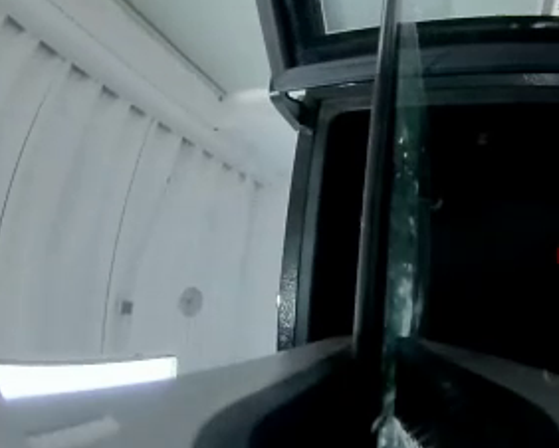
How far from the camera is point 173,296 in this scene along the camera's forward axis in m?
2.454

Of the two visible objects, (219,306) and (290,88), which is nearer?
(290,88)

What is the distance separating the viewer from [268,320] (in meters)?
3.013

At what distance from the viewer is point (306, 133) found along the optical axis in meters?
0.289

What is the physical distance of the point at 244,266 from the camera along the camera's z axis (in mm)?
3193

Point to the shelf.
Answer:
(387, 151)

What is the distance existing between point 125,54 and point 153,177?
0.865 metres

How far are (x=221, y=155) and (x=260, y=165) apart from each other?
1.489 ft

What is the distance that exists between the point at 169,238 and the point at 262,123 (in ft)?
3.680

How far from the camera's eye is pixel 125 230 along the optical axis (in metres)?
2.100

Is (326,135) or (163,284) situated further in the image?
(163,284)

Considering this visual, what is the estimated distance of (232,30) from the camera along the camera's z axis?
62.53 inches

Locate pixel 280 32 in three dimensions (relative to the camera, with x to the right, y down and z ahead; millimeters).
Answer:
(-8, -151, 218)

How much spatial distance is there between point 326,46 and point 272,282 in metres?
2.939

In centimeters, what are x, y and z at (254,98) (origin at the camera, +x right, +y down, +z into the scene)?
(-21.7, -90.8, 215.4)

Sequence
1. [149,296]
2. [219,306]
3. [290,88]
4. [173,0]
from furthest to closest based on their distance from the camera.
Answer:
[219,306] → [149,296] → [173,0] → [290,88]

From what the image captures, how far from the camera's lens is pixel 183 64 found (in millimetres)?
1956

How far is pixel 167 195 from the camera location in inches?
93.85
